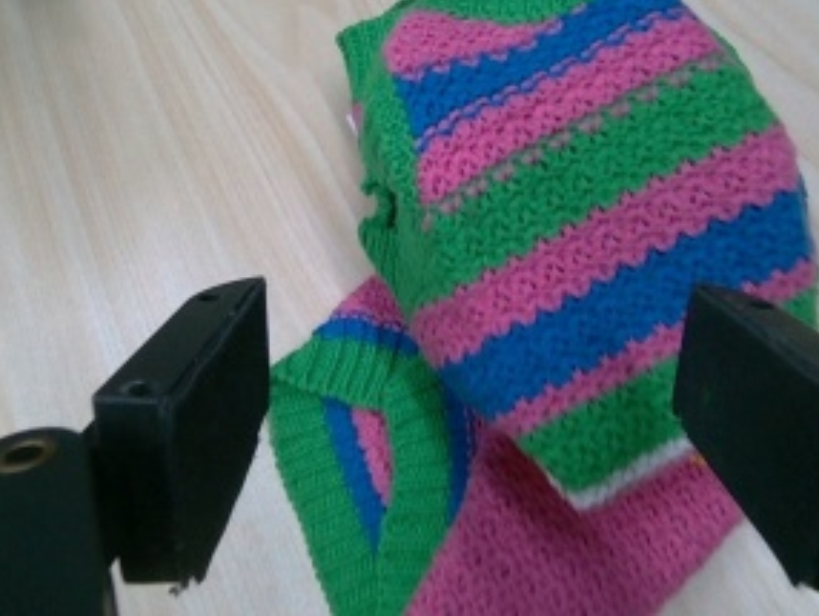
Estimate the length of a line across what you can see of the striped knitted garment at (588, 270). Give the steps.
Physical span ≈ 9.5 cm
Opposite edges: (379, 270), (814, 270)
Span in pixels = 814 - 379 = 435 px
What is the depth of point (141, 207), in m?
0.210
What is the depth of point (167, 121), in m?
0.221
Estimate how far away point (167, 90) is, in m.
0.225
